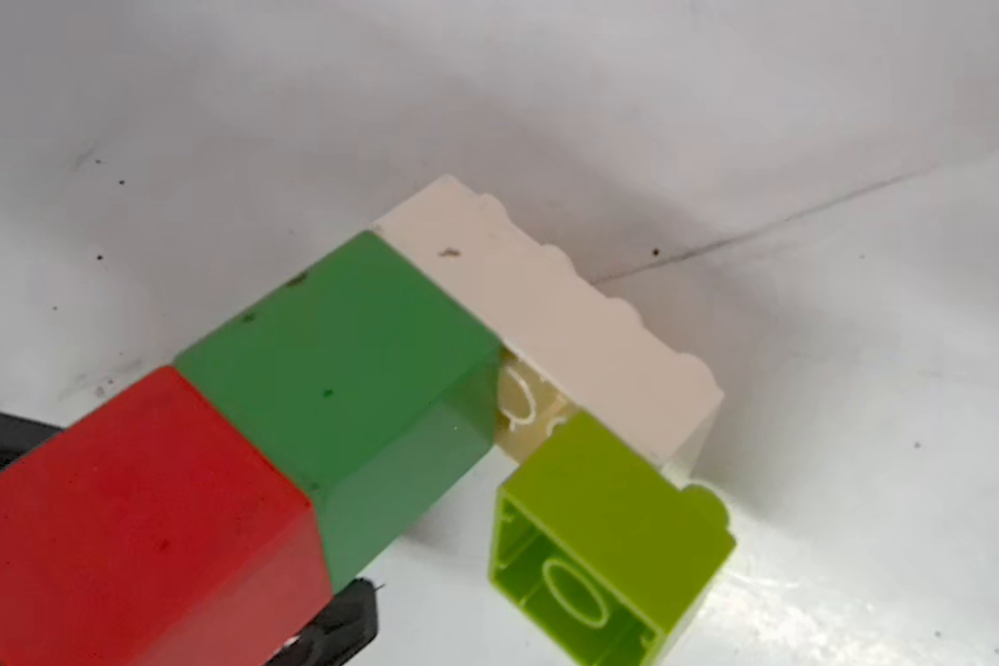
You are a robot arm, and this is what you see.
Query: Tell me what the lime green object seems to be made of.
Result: Hard, glossy plastic
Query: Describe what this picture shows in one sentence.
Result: Red, green, cream and lime toy building bricks sit together over a scuffed whitish surface, with dark gripper parts visible near the red one.
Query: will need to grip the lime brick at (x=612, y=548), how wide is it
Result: The lime brick at (x=612, y=548) is approximately 3.2cm in width.
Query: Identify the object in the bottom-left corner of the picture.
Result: It is a red toy building brick.
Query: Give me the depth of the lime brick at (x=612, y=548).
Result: By my estimate, the lime brick at (x=612, y=548) is 12.6cm from the camera.
